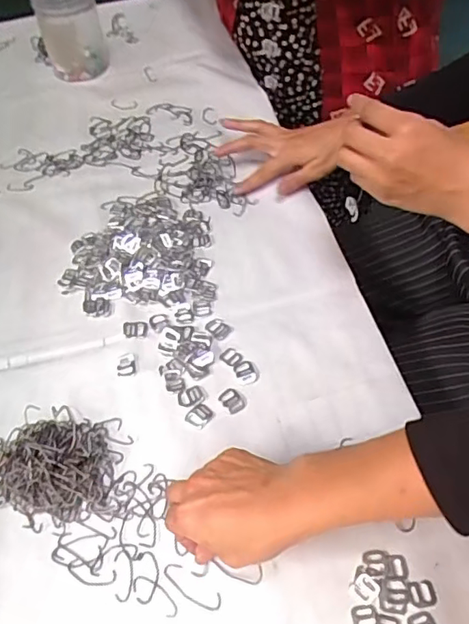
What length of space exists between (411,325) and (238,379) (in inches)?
12.28

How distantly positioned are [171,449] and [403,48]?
0.675 metres

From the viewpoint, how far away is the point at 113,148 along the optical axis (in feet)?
2.405

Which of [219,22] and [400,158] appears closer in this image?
[400,158]

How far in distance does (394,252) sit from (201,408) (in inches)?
13.95

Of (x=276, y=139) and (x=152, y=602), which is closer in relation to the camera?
(x=152, y=602)

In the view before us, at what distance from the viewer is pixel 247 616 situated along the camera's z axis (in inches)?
15.01

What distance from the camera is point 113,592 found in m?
0.395

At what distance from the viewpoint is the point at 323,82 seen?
2.784 ft

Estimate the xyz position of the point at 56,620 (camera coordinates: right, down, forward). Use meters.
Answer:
(-0.131, 0.226, 0.386)

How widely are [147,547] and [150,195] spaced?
41.5cm

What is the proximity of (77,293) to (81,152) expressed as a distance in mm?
247

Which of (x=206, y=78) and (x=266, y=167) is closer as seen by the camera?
(x=266, y=167)

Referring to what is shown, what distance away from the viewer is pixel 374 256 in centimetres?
70.9

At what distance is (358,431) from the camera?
1.512 ft

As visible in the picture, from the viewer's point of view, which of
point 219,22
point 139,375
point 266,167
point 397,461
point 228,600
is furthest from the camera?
point 219,22

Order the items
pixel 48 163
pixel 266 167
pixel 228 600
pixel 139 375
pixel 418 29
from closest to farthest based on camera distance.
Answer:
pixel 228 600 < pixel 139 375 < pixel 266 167 < pixel 48 163 < pixel 418 29

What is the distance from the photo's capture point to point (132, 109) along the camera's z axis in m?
0.794

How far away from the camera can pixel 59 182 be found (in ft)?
2.279

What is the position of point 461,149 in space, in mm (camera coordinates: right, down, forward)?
(167, -119, 404)

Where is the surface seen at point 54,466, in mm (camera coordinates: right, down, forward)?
(-145, 125, 430)

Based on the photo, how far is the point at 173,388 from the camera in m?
0.500

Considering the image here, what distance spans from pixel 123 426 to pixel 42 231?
0.944 ft
